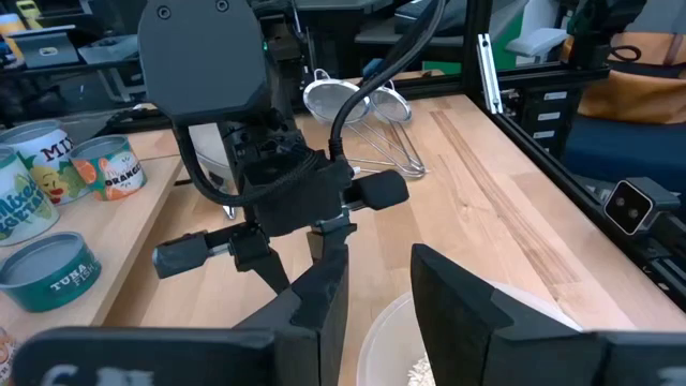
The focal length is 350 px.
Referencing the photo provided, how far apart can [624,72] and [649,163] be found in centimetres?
35.6

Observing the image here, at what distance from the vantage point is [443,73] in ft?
2.62

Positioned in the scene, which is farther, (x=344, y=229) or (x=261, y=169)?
(x=344, y=229)

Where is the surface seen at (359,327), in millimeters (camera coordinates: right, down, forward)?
(12, 113, 298)

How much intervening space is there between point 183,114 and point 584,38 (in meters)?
0.81

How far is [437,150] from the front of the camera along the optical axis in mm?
532

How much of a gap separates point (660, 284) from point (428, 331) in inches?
13.33

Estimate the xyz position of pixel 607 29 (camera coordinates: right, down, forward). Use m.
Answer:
(0.503, -0.322, 0.660)

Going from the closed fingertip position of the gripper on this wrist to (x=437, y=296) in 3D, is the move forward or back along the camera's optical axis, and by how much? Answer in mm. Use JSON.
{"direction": "back", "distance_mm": 28}

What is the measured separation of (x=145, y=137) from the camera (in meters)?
0.67

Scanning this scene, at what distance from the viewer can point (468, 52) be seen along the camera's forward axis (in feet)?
2.17

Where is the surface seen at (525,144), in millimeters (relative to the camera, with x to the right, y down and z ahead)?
(269, -78, 516)

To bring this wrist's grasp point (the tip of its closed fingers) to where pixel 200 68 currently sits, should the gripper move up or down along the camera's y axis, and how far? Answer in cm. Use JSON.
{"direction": "up", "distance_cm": 7.1}

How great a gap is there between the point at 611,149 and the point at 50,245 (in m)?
1.27

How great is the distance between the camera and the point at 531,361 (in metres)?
0.05

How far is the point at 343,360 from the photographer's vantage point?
0.901ft

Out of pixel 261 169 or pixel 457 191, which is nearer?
pixel 261 169

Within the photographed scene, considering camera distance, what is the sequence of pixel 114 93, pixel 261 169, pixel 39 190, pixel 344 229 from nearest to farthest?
1. pixel 261 169
2. pixel 344 229
3. pixel 39 190
4. pixel 114 93

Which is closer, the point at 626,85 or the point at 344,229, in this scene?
the point at 344,229

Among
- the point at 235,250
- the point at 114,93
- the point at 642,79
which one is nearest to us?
the point at 235,250

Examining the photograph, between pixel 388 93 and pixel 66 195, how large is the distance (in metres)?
0.50

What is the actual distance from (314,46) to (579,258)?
2.863ft

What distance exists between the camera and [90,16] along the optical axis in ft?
6.19

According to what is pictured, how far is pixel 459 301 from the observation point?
70 mm

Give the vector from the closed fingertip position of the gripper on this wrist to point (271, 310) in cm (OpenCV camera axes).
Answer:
(-2.4, 0.2, -4.5)

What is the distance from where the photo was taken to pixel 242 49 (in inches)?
5.61

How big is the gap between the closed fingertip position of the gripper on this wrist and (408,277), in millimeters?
242
